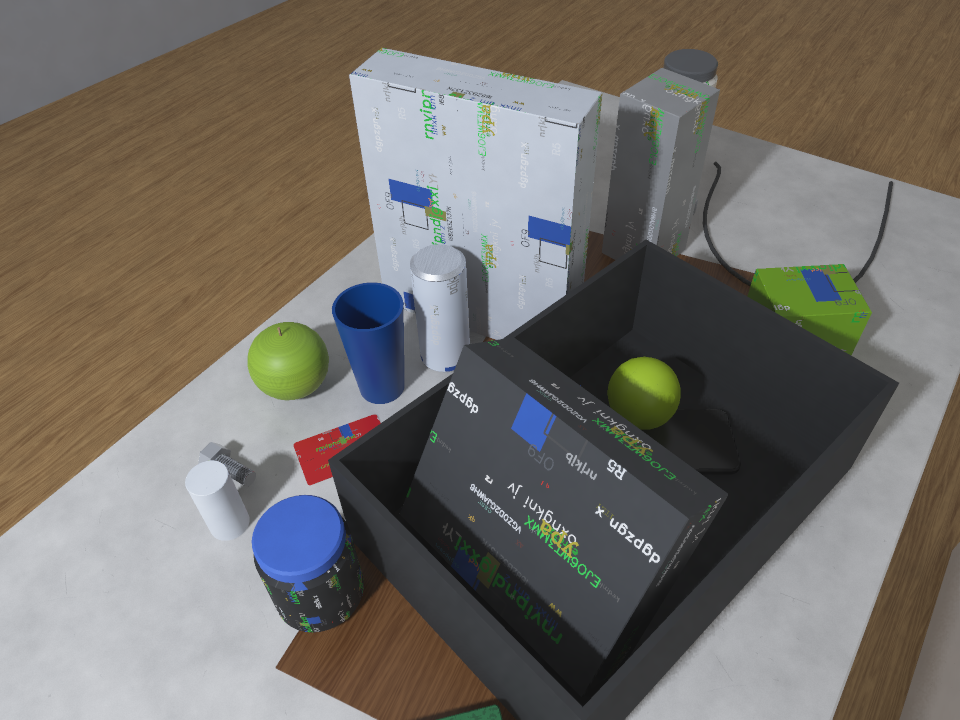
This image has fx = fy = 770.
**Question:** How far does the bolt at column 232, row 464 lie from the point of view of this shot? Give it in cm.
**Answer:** 71.1 cm

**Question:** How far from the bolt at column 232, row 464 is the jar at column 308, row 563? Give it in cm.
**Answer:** 19.7 cm

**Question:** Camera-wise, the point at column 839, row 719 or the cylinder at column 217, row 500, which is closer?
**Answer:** The cylinder at column 217, row 500

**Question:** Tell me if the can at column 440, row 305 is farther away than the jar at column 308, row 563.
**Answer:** Yes

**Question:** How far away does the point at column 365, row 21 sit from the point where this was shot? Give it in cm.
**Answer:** 293.3 cm

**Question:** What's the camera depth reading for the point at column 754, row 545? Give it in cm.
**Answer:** 55.0 cm

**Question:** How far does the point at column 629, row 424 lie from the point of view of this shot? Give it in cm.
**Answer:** 56.1 cm

